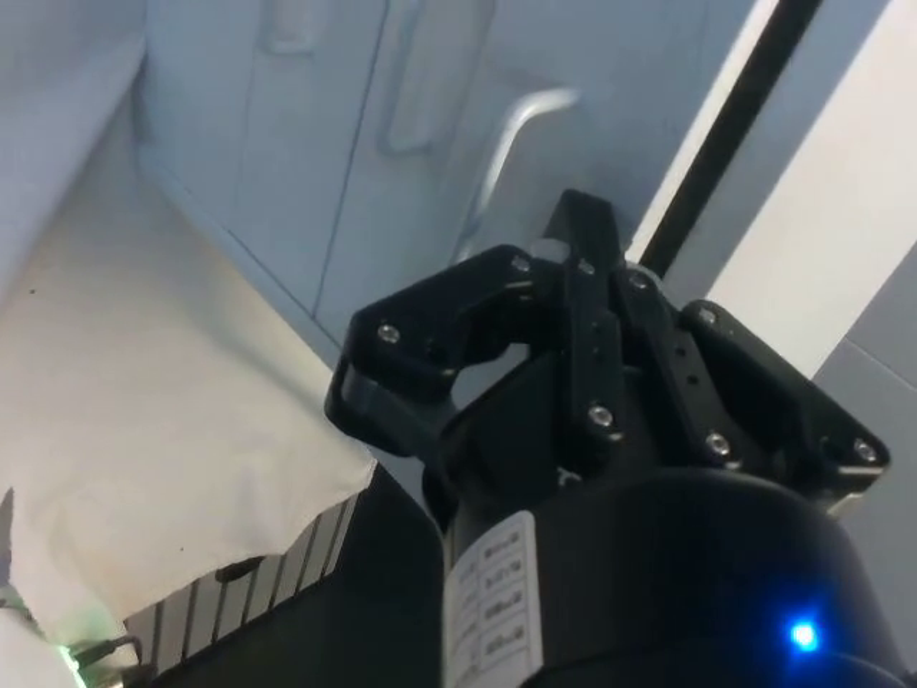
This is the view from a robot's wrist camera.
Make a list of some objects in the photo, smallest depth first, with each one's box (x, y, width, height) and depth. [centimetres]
white cloth: [0, 0, 146, 302]; 44.9 cm
white cloth: [0, 112, 374, 532]; 70.4 cm

